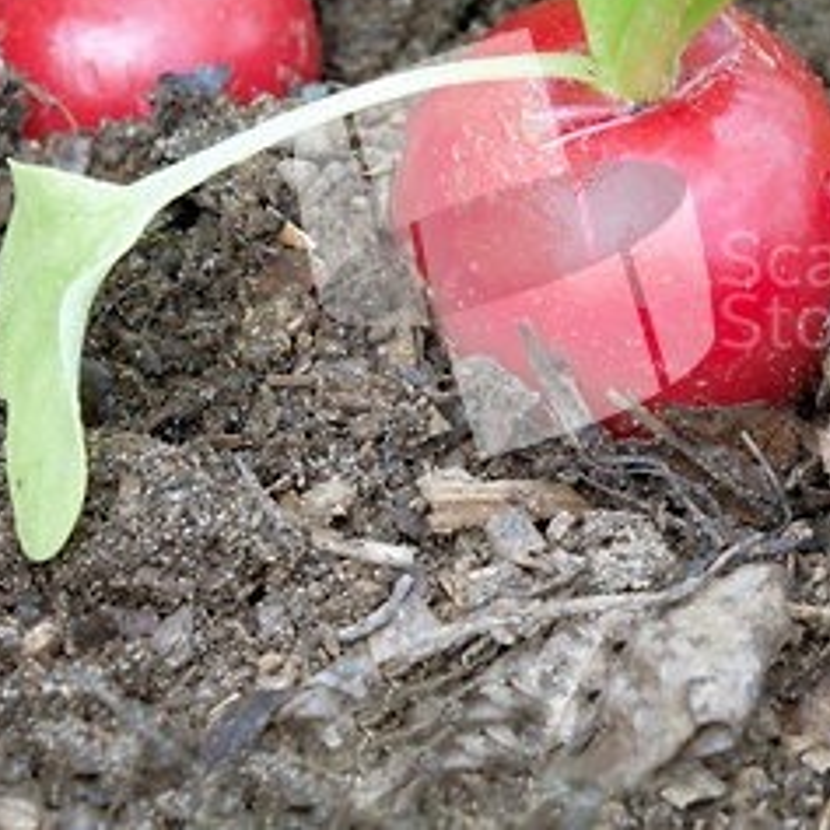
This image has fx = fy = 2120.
approx. length of the green stem at pixel (358,103) ... 1.1 in
depth to the dead leaf fragment at pixel (688,681) ... 4.9 in
